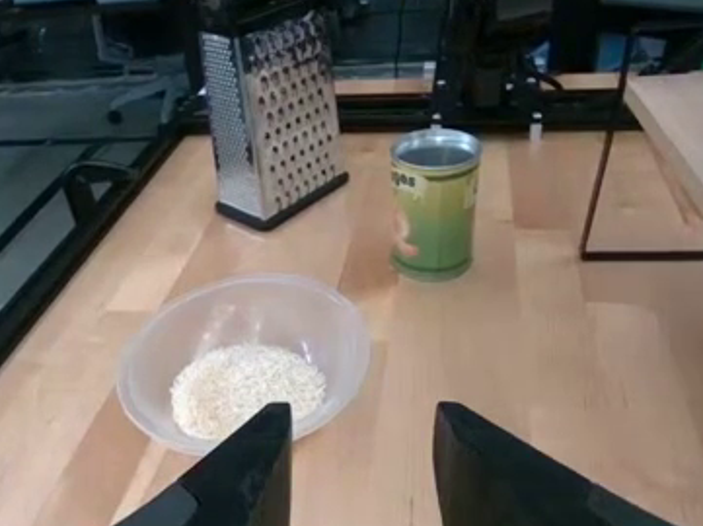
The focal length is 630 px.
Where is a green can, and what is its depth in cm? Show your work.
Pixel: (437, 154)
Edge pixels: (436, 129), (436, 279)
Span in the image = 279 - 129 = 150 px
True span ≈ 11.7 cm
Depth = focal length * true span / span in the image = 630 * 11.7 / 150 = 49.1 cm
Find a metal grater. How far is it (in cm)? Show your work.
Pixel: (267, 65)
Edge pixels: (260, 28), (286, 217)
Span in the image = sqrt((286 - 260)^2 + (217 - 28)^2) = 191 px
True span ≈ 16.8 cm
Depth = focal length * true span / span in the image = 630 * 16.8 / 191 = 55.4 cm
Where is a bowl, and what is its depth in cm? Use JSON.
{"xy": [267, 308], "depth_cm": 45.3}
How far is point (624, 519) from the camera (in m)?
0.065
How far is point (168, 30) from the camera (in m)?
2.592
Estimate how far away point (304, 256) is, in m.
0.554
